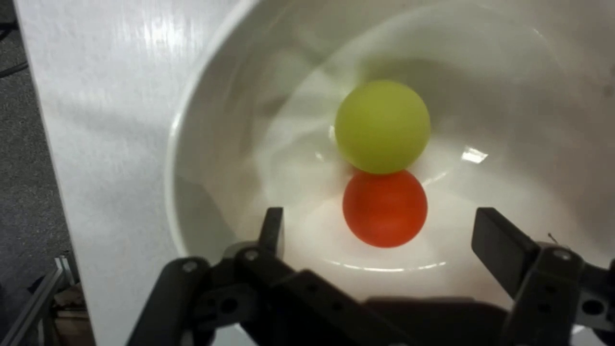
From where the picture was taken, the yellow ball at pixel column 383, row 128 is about 5 inches away.
